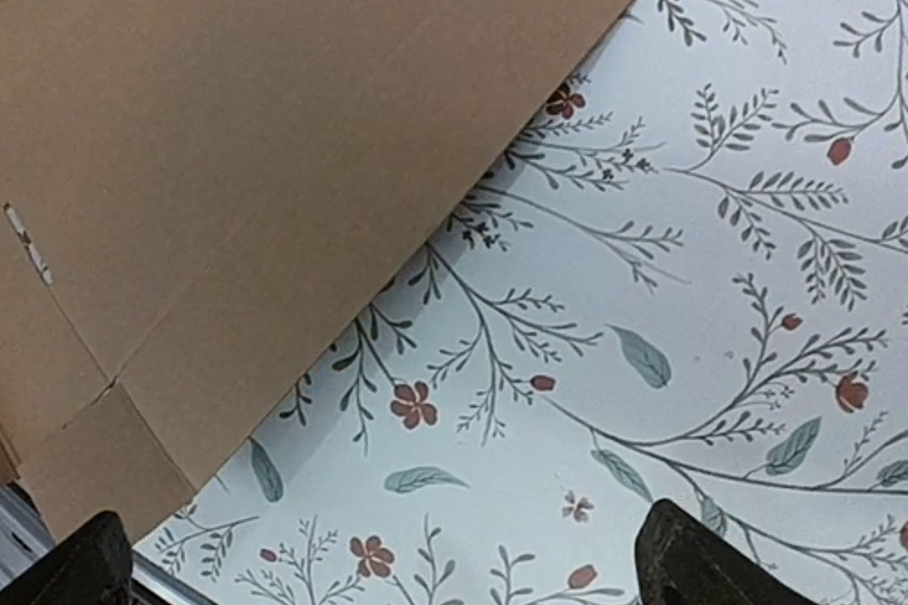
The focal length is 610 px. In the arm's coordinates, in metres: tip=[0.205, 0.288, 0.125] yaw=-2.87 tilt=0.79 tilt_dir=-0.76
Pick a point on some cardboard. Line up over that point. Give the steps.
Cardboard: pixel (232, 43)
Going straight down, the gripper lands at: (540, 454)
Error right in the picture ≈ -0.113 m
Error up in the picture ≈ 0.172 m
Picture right, in the arm's axes = (cos(yaw), sin(yaw)) = (cos(-2.87), sin(-2.87)) = (-0.963, -0.268)
Picture up, in the arm's axes = (-sin(yaw), cos(yaw)) = (0.268, -0.963)
Move = error right * picture right + error up * picture up = -0.113 * (-0.963, -0.268) + 0.172 * (0.268, -0.963) = (0.155, -0.135) m
Target = tip + move = (0.205, 0.288) + (0.155, -0.135) = (0.360, 0.153) m
Distance to move = sqrt(0.155^2 + (-0.135)^2) = 0.206 m
Lined up already (within 0.02 m)? 0.206 >= 0.02, so no
